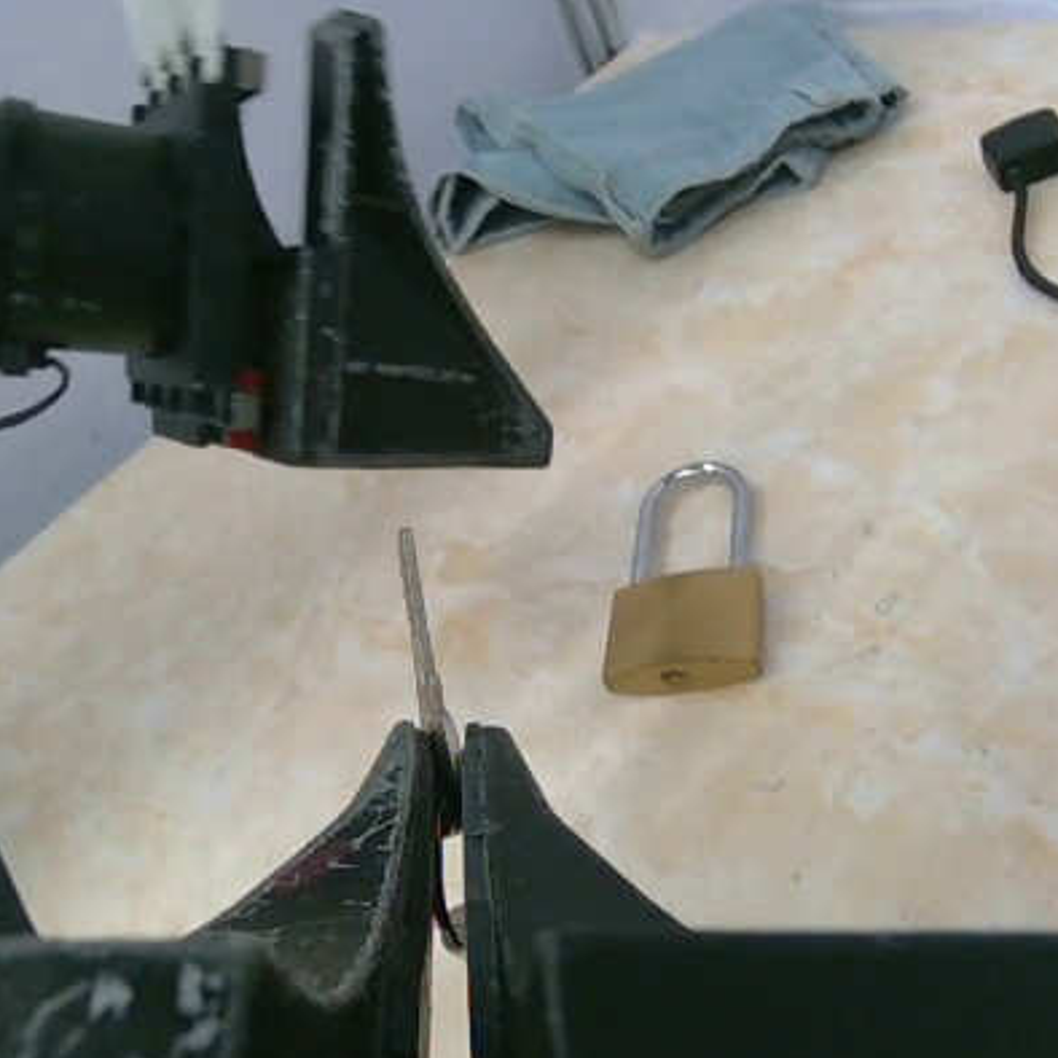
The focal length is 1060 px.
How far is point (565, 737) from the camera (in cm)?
39.1
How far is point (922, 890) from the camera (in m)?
0.299
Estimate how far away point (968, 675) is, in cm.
33.8
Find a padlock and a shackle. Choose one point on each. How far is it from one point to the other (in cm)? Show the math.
Padlock: at (683, 627), depth ≈ 37.7 cm
Shackle: at (718, 471), depth ≈ 44.4 cm
Offset across the image ≈ 7.0 cm
Depth offset = 44.4 - 37.7 = 6.7 cm
Total distance = sqrt(offset across the image^2 + depth offset^2) = sqrt(7.0^2 + 6.7^2) = 9.7 cm
